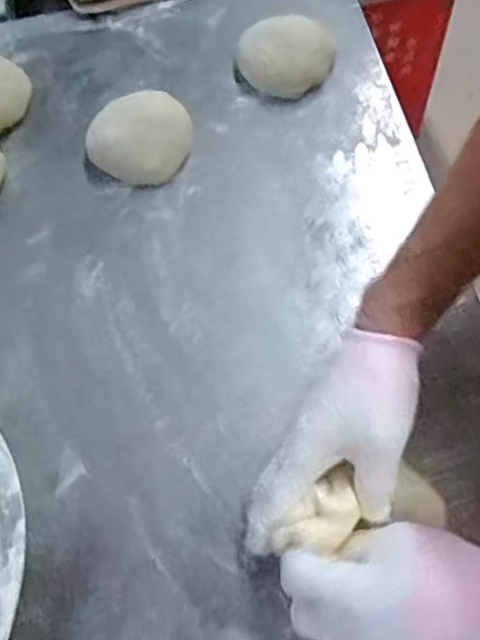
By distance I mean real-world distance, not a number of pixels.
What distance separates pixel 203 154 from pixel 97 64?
185 millimetres

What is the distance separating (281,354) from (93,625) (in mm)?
239

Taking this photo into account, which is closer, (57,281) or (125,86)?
(57,281)

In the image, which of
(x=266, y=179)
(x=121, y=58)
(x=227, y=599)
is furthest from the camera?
(x=121, y=58)

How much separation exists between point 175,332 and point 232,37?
0.352 metres

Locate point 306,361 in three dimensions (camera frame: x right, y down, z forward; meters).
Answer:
(0.057, 0.033, 0.556)

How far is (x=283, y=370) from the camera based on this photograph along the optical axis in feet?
1.824

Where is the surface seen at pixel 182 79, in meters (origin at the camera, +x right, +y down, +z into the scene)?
(-0.063, -0.262, 0.674)

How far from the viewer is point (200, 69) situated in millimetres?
676

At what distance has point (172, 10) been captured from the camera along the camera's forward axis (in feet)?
2.319

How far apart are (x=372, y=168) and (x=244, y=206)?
132 mm

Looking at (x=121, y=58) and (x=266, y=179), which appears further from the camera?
(x=121, y=58)

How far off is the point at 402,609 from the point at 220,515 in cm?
16.5

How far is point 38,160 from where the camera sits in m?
0.657

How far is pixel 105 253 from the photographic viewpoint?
0.610 m

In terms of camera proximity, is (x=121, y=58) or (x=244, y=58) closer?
(x=244, y=58)

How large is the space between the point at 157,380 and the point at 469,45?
93.9 centimetres

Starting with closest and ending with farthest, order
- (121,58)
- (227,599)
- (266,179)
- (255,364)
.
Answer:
(227,599) → (255,364) → (266,179) → (121,58)

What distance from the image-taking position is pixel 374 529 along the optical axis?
1.450 ft

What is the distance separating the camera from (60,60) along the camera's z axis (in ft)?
2.311

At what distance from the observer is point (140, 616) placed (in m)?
0.507

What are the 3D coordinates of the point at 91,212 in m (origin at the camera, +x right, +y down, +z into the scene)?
(-0.145, -0.108, 0.631)

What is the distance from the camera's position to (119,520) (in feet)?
1.742
